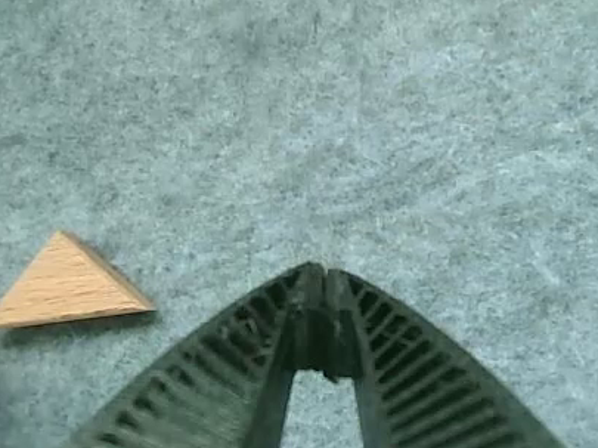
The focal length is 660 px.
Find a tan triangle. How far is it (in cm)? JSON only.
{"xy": [67, 283], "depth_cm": 17.9}
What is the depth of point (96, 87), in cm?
20.3
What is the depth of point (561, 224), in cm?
17.6
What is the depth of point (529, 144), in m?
0.182
